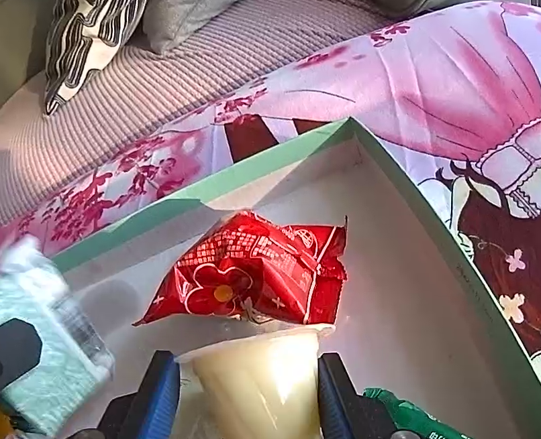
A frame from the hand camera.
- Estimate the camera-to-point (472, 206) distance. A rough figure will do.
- 18 cm.
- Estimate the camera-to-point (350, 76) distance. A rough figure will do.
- 28 cm.
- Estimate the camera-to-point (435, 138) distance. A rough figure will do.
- 22 cm.
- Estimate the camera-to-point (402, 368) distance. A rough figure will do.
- 14 cm.
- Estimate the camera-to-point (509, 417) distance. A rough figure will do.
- 11 cm.
